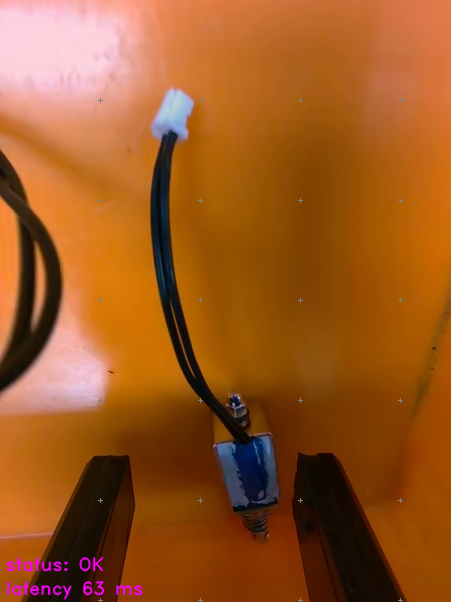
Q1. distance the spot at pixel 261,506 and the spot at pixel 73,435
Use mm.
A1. 57 millimetres.

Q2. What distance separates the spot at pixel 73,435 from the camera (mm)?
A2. 103 millimetres.

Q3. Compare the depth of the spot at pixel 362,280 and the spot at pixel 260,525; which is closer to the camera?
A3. The spot at pixel 362,280.

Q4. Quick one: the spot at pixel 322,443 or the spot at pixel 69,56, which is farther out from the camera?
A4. The spot at pixel 322,443.

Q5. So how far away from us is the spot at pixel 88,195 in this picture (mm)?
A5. 78 millimetres.

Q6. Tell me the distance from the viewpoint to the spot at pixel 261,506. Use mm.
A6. 103 millimetres.

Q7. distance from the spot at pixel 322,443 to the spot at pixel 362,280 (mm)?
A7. 55 millimetres.

